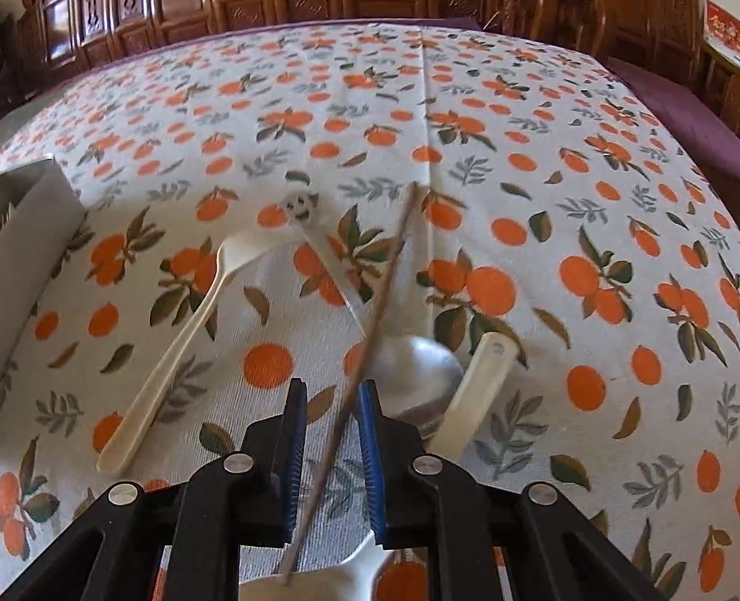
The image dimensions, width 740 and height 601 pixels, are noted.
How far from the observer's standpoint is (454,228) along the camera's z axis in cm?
19.6

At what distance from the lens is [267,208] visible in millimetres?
209

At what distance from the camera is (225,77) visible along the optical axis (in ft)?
1.19

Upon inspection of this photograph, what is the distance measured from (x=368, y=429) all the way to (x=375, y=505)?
28 millimetres

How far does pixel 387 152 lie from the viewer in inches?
9.48

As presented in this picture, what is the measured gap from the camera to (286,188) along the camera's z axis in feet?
0.72

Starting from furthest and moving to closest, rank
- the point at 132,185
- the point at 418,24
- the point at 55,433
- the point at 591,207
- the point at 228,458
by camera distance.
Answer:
the point at 418,24, the point at 132,185, the point at 591,207, the point at 55,433, the point at 228,458

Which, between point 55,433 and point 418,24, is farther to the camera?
point 418,24

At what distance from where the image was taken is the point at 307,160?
238 mm

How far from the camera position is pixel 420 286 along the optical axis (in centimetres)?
17.4

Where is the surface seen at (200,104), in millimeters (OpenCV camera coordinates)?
(-167, -201, 316)

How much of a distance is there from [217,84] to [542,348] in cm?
40.8

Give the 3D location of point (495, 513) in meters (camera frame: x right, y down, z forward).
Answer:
(0.028, 0.045, 0.068)

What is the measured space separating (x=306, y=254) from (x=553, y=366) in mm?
129

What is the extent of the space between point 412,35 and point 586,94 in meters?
0.25

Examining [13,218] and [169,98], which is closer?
[13,218]

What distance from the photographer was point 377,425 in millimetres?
99

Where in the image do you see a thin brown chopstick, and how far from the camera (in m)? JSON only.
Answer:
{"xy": [376, 316], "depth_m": 0.164}
